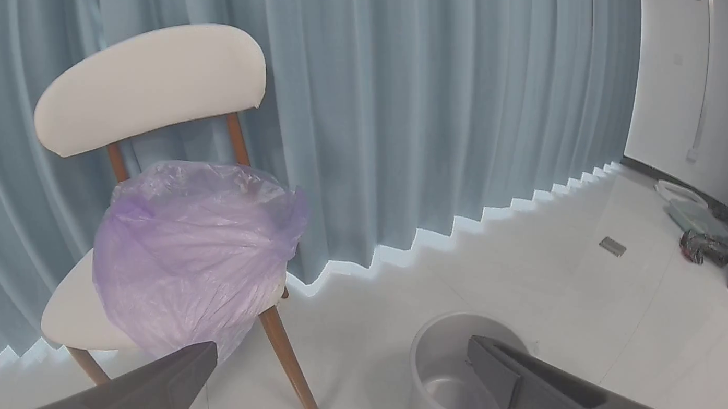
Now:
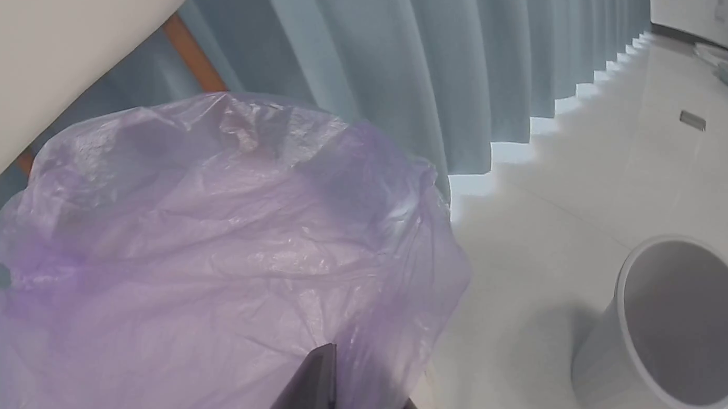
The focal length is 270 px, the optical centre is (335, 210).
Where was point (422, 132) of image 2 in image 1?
[357, 210]
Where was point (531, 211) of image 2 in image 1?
[429, 285]
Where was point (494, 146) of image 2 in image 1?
[419, 231]
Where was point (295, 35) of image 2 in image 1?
[286, 138]
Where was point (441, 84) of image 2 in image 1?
[383, 180]
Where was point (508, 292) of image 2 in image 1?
[388, 333]
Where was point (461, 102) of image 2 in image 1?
[394, 195]
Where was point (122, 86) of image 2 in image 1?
[180, 129]
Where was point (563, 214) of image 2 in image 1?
[452, 292]
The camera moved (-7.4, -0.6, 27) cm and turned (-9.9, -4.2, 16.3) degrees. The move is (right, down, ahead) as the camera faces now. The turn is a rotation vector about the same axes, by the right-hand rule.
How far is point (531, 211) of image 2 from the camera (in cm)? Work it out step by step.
In image 1: (429, 285)
Lens distortion: too large to triangulate
Estimated depth ≈ 58.5 cm
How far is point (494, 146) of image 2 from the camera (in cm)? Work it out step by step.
In image 1: (419, 231)
Lens distortion: too large to triangulate
Estimated depth ≈ 79.7 cm
